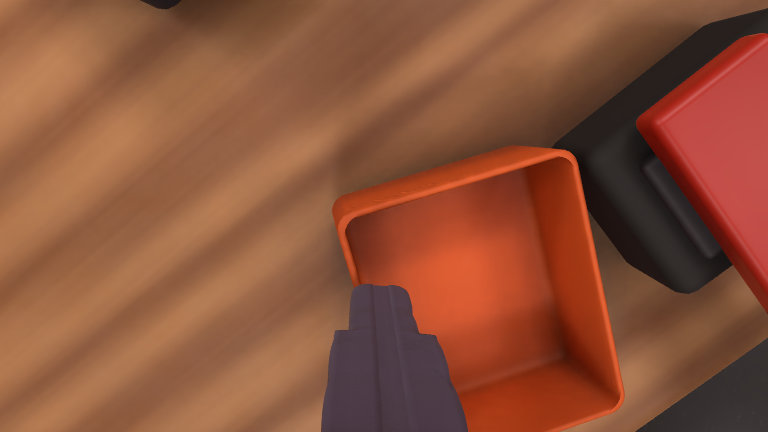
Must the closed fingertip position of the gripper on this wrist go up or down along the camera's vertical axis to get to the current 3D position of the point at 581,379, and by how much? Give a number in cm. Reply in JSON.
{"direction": "down", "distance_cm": 4.2}

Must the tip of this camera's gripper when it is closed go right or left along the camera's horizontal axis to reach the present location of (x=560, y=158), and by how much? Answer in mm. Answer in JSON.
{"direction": "right", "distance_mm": 74}

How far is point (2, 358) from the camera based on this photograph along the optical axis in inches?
11.04

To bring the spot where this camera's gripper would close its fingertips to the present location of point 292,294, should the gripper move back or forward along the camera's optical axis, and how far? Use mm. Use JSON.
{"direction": "forward", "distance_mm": 73}

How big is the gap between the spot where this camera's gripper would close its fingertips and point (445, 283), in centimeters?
7.3

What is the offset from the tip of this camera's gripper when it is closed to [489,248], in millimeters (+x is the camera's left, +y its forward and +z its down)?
(-55, 65, -21)

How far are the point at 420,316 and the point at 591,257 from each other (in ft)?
0.295

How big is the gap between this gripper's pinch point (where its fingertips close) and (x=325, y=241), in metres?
0.078

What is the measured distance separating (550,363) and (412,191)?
13.6 centimetres

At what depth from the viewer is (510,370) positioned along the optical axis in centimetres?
28.2

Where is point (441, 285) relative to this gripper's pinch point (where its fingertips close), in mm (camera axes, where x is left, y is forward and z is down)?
(-31, 64, -3)

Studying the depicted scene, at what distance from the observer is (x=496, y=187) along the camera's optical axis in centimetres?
26.5

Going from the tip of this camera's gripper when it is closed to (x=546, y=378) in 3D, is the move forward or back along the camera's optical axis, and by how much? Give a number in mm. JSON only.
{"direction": "forward", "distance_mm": 65}

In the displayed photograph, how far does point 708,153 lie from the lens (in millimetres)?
194

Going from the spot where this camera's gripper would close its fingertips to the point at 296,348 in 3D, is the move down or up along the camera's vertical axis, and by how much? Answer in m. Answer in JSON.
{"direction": "down", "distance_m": 0.033}

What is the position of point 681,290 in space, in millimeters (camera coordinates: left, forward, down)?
(-127, 228, 32)

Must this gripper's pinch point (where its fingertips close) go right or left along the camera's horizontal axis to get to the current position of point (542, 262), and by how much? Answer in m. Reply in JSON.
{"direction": "right", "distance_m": 0.083}

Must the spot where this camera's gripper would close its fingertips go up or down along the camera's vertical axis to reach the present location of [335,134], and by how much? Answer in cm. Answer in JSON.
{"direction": "up", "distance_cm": 7.8}

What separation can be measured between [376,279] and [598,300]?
10.2cm

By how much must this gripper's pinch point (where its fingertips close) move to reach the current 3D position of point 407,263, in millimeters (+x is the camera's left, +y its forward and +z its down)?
(-14, 60, -14)
